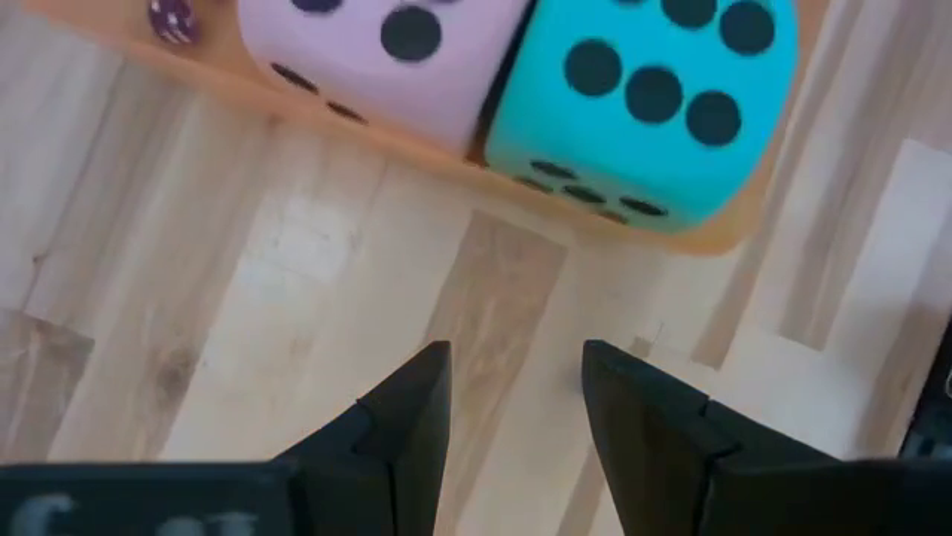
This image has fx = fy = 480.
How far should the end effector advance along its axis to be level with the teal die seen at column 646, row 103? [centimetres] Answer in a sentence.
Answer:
The along-axis distance from the fingertips to the teal die seen at column 646, row 103 works out to 5.0 cm.
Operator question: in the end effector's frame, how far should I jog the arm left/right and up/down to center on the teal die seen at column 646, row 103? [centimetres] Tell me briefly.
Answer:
Move 3.8 cm right and 5.4 cm up.
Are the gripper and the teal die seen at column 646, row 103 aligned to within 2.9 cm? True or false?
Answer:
false
